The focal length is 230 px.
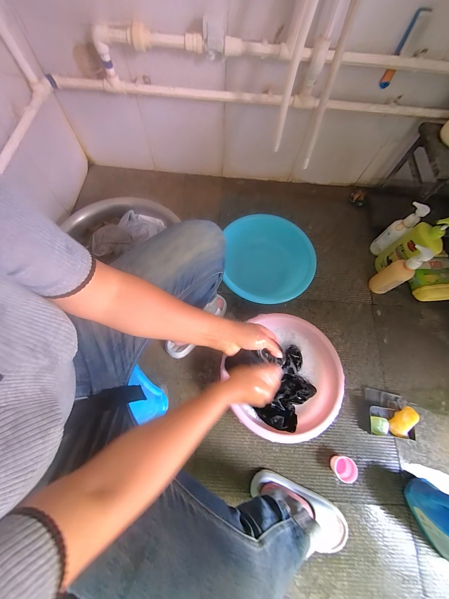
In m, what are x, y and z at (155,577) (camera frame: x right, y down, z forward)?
(-0.078, 0.316, 0.263)

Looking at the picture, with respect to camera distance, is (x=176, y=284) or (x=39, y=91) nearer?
(x=176, y=284)

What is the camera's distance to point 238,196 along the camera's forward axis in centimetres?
102.9

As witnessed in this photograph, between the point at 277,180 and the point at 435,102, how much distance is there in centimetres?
52.8

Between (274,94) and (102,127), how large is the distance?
2.276 feet

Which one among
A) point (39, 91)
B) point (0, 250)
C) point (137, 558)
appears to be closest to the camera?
point (0, 250)

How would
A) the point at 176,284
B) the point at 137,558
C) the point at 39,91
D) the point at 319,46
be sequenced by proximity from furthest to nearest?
the point at 39,91 > the point at 319,46 > the point at 176,284 > the point at 137,558

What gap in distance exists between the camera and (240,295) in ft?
2.482

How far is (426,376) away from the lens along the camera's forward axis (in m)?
0.768

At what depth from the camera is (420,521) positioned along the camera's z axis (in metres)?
0.608

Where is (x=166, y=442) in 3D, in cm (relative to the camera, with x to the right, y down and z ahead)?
(-7.8, 19.3, 31.2)

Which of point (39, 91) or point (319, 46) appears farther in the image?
point (39, 91)

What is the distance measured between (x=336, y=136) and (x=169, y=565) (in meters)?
1.133

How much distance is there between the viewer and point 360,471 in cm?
67.2

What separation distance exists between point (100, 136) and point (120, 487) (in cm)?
120.3

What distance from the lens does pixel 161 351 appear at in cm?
77.9

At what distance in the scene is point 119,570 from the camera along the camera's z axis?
0.886ft

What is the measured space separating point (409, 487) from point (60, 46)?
1576 millimetres

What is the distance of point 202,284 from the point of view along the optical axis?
0.458m

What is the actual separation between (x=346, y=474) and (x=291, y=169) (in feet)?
3.539

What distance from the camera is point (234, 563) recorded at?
0.912ft

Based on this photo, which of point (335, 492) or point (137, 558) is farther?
point (335, 492)

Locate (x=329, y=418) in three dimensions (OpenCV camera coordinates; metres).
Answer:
(0.282, 0.321, 0.623)
